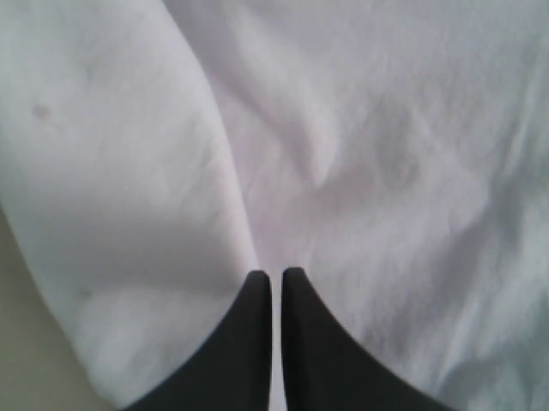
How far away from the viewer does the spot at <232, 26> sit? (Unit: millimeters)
Roughly 161 millimeters.
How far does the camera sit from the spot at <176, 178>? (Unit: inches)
Roughly 6.6 inches.
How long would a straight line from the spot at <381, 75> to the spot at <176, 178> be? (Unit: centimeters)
Roughly 8.6 centimeters.
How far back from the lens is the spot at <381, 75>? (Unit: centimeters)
Roughly 15.0 centimeters.
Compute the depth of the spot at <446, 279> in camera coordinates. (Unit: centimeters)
Roughly 14.1 centimeters.
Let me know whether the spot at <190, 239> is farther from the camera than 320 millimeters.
No.
